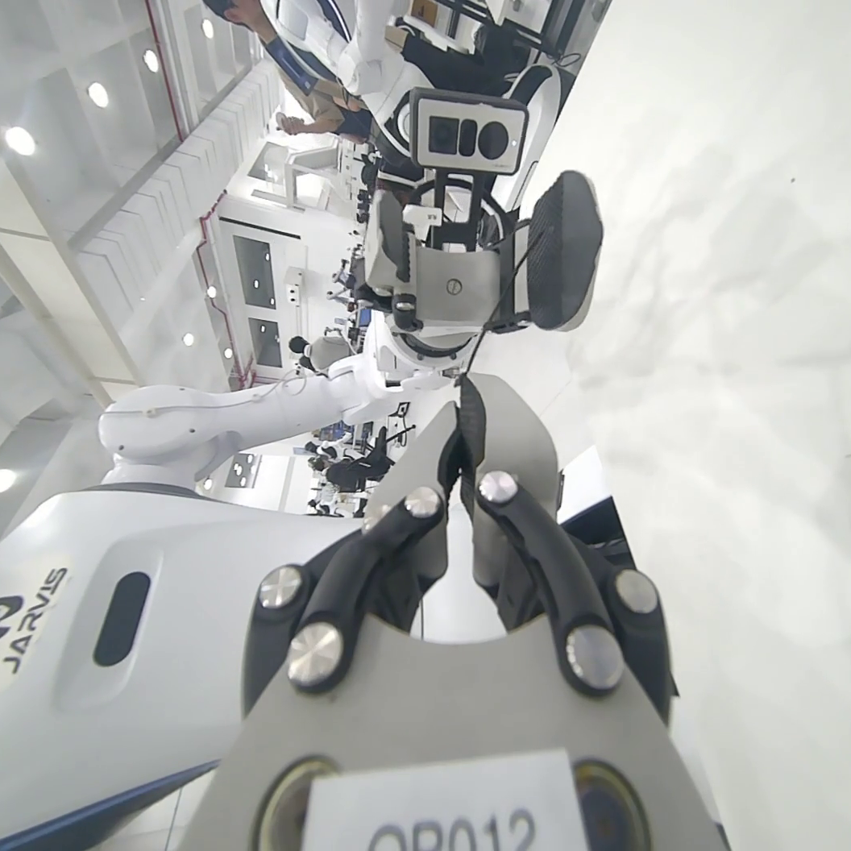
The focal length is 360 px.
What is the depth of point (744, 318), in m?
0.199
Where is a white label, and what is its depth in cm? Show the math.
Pixel: (516, 802)
Endpoints: (309, 800), (577, 800)
Span in pixels = 577 - 309 = 268 px
True span ≈ 3.3 cm
Depth = focal length · true span / span in pixels = 360 · 3.3 / 268 = 4.4 cm
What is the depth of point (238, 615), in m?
0.346
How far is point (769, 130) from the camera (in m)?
0.194
